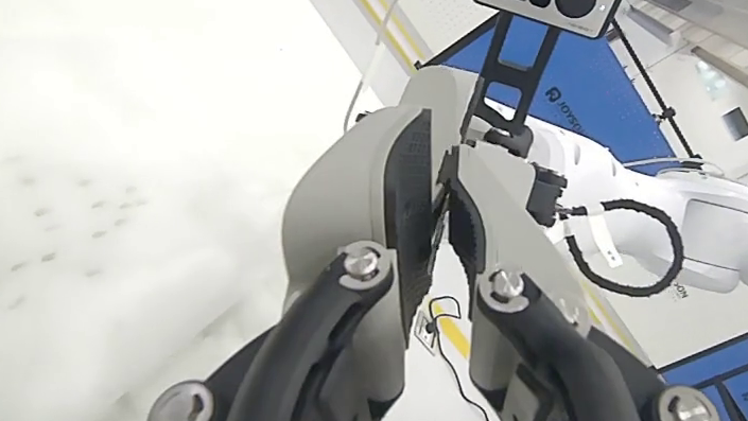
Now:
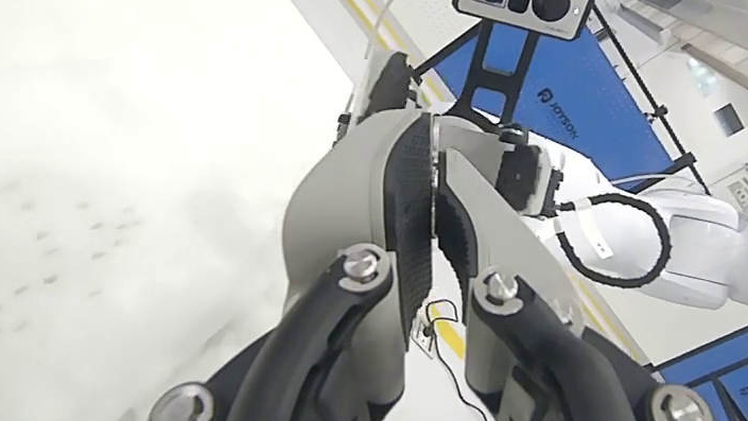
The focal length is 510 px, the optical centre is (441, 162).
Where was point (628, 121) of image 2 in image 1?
[636, 122]
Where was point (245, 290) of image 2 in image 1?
[247, 276]
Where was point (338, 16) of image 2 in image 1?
[347, 10]
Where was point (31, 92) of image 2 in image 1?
[34, 67]
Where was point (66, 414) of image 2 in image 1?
[61, 394]
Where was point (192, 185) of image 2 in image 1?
[196, 167]
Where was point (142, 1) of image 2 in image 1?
out of view
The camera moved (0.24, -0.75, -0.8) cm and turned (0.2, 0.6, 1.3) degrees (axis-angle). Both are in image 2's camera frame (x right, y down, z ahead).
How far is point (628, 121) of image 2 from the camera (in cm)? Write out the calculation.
Same point in image 1: (636, 122)
Lens distortion: small
Corrected for the turn = (636, 122) rotated by (-0.2, -0.6, -1.3) degrees = (629, 120)
Parallax in x = 629 - 628 = 1 px, too small to triangulate
Depth by eye ≈ 317.5 cm
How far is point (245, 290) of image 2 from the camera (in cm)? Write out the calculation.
Same point in image 1: (247, 276)
Lens distortion: small
Corrected for the turn = (247, 276) rotated by (-0.2, -0.6, -1.3) degrees = (243, 283)
Parallax in y = 283 - 290 = -7 px, too small to triangulate
Depth by eye ≈ 35.8 cm
